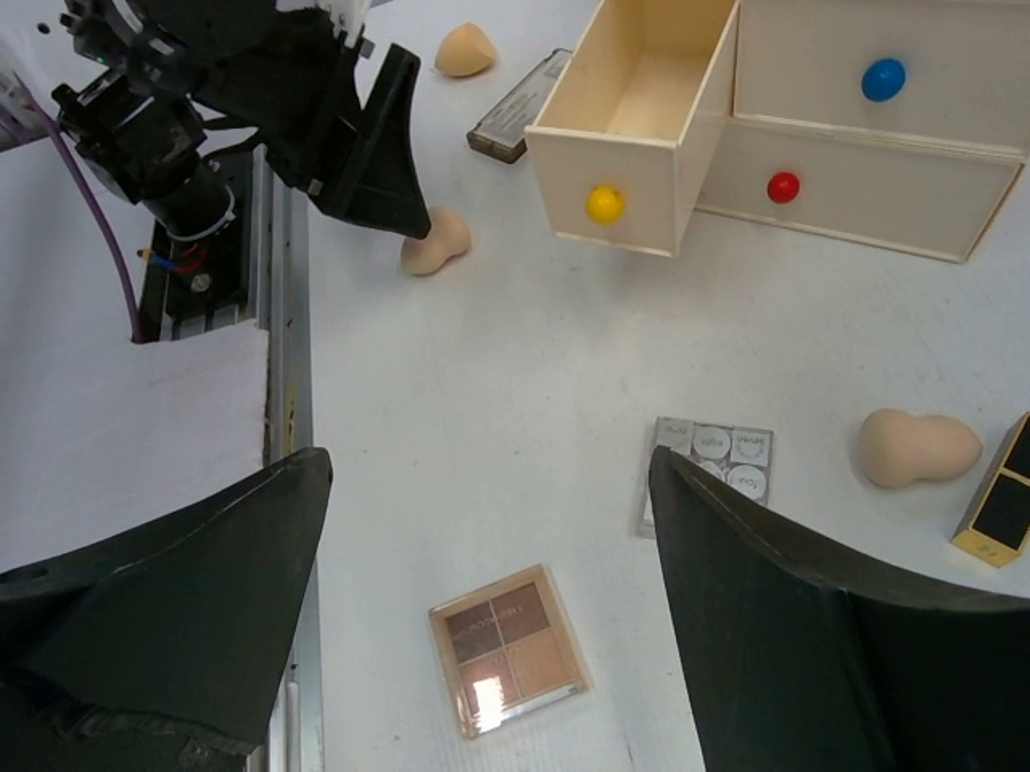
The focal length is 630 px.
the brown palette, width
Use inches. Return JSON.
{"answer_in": 2.7}
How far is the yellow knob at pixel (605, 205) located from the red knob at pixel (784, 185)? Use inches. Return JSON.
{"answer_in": 6.0}
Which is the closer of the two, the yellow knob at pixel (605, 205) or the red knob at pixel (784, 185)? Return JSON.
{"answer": "yellow knob"}
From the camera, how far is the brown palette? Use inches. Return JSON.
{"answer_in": 12.9}
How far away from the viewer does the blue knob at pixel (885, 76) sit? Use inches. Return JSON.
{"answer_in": 12.1}
